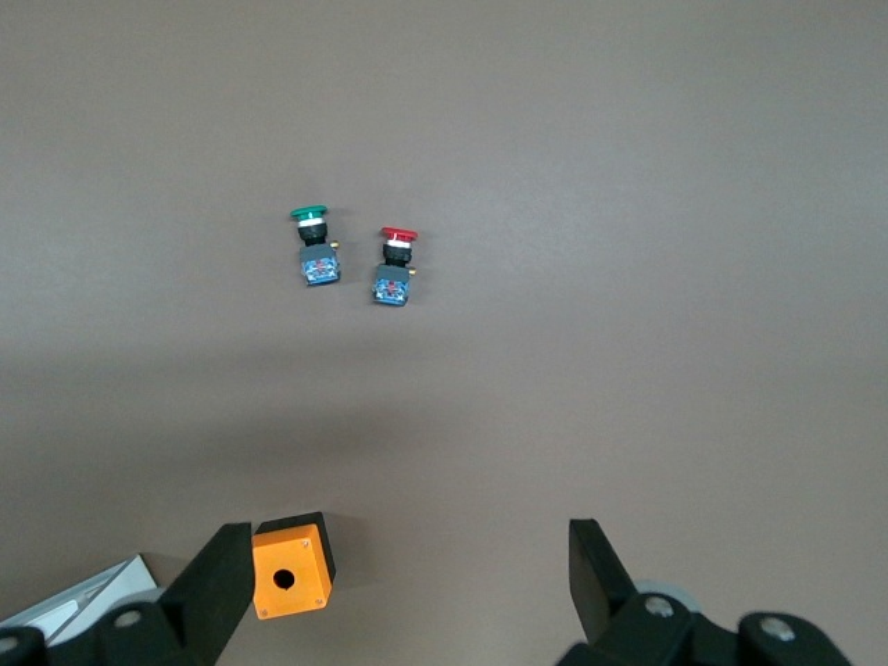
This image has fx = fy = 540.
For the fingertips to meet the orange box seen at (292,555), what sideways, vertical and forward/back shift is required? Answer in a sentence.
Along the gripper's own axes, the orange box is offset from the fingertips by 0.144 metres left, 0.207 metres down and 0.359 metres forward.

